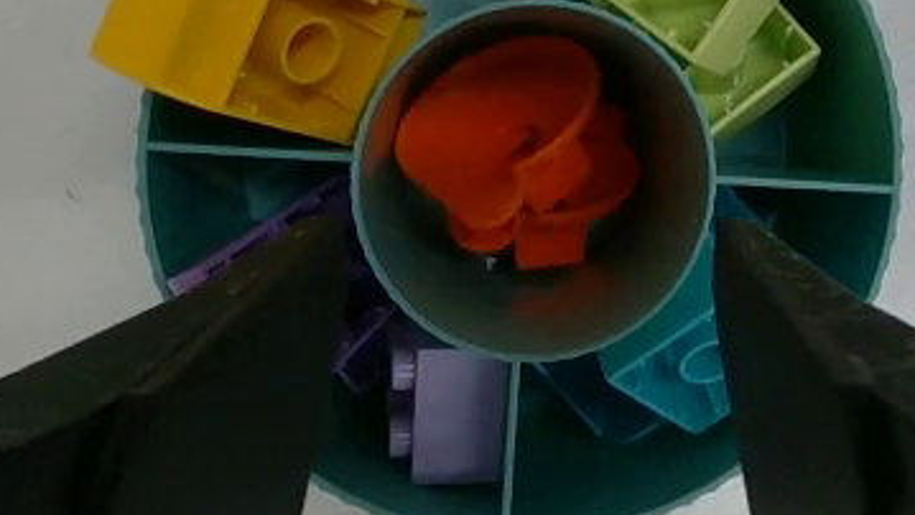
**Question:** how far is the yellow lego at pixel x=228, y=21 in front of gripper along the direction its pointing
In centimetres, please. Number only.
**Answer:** 4.3

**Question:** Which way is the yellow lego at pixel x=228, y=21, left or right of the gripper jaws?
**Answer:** left

